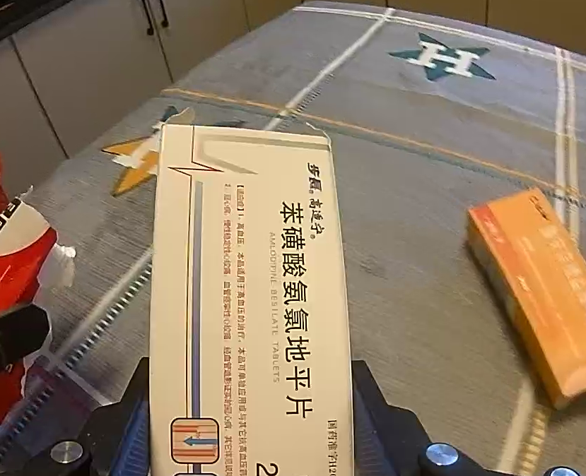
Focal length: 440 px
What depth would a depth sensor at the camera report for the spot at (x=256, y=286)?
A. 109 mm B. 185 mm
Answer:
A
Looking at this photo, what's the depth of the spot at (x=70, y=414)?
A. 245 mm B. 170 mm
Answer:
B
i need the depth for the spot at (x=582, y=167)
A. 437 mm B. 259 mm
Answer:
B
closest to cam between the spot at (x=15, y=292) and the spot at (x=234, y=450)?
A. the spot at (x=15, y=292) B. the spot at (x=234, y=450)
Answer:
B
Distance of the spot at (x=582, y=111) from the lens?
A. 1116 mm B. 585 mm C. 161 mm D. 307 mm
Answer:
D
